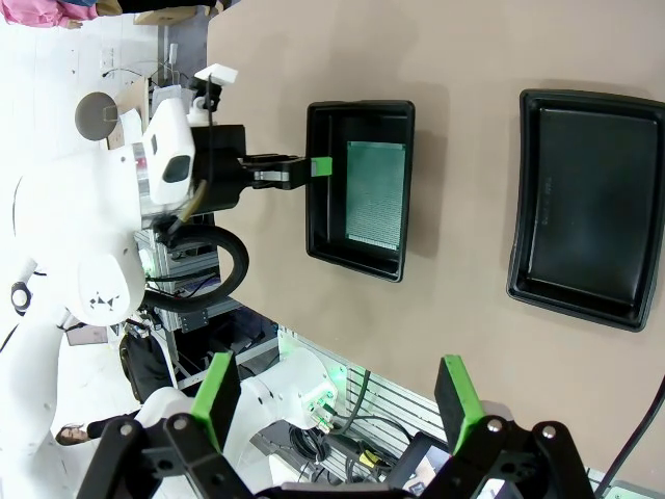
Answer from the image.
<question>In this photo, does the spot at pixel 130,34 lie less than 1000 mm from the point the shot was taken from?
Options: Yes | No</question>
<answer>No</answer>
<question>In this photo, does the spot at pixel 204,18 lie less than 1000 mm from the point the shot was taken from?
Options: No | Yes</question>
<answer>No</answer>
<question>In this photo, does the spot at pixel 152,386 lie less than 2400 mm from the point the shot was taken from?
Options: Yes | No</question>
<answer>Yes</answer>
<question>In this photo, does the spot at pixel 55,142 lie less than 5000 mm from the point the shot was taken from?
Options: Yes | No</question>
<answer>Yes</answer>
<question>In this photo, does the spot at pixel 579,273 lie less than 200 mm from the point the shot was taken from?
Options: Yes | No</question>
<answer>No</answer>
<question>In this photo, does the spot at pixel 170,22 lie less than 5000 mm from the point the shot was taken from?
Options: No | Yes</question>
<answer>Yes</answer>
